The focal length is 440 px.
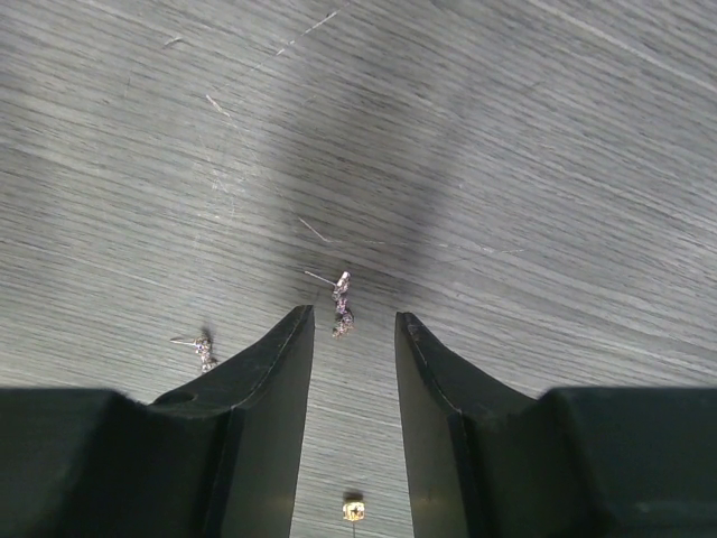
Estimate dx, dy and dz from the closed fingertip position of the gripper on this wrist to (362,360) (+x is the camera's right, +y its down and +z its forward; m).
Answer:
(0.004, 0.017, 0.019)

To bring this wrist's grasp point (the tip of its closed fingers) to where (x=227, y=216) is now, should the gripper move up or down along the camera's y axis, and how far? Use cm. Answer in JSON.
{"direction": "up", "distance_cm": 3.5}

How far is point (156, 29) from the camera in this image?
0.12m

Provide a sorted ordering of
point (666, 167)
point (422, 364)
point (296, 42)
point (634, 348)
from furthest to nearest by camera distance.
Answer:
1. point (634, 348)
2. point (666, 167)
3. point (296, 42)
4. point (422, 364)

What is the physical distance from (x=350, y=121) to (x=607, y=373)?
144 mm

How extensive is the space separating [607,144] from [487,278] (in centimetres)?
5.8

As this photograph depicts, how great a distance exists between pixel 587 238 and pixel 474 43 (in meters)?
0.08

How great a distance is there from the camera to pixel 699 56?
130 mm

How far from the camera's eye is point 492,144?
0.14 metres

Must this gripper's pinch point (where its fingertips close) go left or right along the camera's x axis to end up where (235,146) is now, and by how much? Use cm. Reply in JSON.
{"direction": "left", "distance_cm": 3.5}

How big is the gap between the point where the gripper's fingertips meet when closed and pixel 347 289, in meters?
0.01

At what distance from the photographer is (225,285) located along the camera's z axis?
5.95 inches

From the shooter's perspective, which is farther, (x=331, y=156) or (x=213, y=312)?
(x=213, y=312)

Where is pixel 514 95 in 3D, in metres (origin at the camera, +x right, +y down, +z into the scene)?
(0.046, -0.052, 0.131)

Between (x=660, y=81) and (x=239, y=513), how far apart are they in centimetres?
15.9

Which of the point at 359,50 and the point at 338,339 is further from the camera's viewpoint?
the point at 338,339

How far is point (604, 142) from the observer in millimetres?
139

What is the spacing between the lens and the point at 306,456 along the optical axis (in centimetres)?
18.7

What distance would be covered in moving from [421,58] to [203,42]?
0.06 meters

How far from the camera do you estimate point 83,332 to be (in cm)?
15.5

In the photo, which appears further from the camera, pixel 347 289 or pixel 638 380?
pixel 638 380

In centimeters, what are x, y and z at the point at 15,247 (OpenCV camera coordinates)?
(-11.2, -0.7, 14.1)

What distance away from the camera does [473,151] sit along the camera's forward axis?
13.7cm

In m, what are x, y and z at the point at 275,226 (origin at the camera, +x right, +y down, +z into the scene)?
(-0.028, -0.014, 0.144)

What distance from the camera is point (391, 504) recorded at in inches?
8.02

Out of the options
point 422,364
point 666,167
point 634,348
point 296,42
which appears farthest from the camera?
point 634,348

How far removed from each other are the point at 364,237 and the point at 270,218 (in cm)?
3.1
